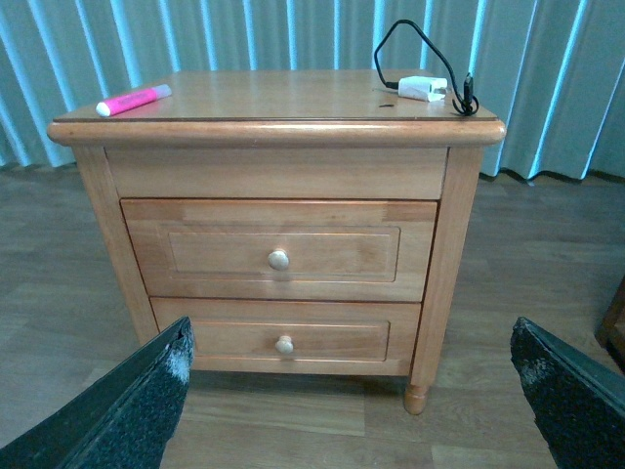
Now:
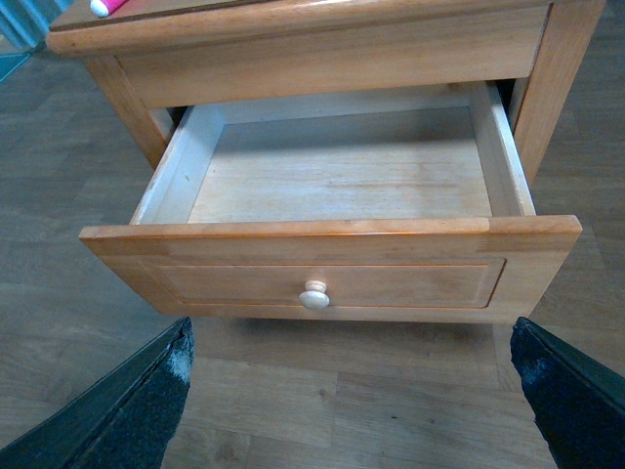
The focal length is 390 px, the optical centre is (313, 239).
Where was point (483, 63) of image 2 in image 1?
[405, 185]
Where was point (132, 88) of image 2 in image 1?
[111, 176]
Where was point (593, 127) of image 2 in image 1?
[503, 273]
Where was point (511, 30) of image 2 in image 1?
[423, 163]
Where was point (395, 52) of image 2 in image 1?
[338, 169]
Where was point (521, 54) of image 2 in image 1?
[432, 181]
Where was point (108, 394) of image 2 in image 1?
on the gripper
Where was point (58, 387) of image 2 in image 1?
out of view
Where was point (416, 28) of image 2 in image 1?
[354, 154]
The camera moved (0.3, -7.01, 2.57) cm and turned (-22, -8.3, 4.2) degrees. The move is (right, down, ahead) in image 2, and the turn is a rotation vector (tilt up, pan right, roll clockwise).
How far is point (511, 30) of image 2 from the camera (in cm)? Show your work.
Match in image 1: (423, 163)
Lens distortion: small
With the camera's turn undone = (423, 163) rotated by (22, 8.3, -4.2) degrees = (501, -39)
Disparity in y = -39 - 30 = -69 px
Pixels from centre = -39 - 239 = -278 px
Depth = (focal length · move down - pixels from centre · move ahead) / disparity = (390 · (-7.01) - (-278) · 2.57) / (-69) = (-2733.9 - (-714.46)) / (-69) = -2019.44 / (-69) = 29.3 cm
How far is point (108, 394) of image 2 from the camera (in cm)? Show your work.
Match in image 1: it moves with the camera, so can't triangulate
Depth ≈ 7.0 cm
